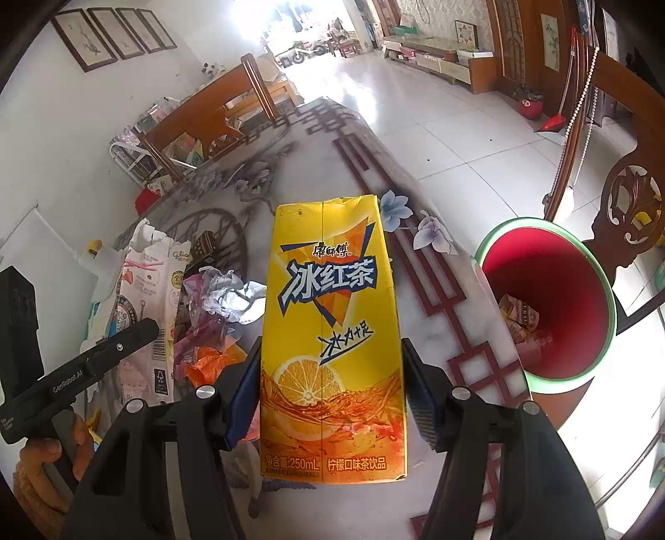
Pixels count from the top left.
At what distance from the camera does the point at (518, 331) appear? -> 15.5 inches
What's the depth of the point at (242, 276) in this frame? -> 13.0 inches
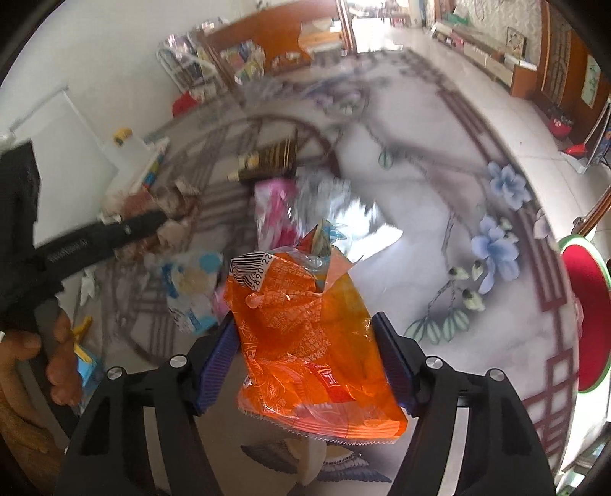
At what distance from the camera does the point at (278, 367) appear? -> 3.8 inches
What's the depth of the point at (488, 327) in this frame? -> 5.5 inches
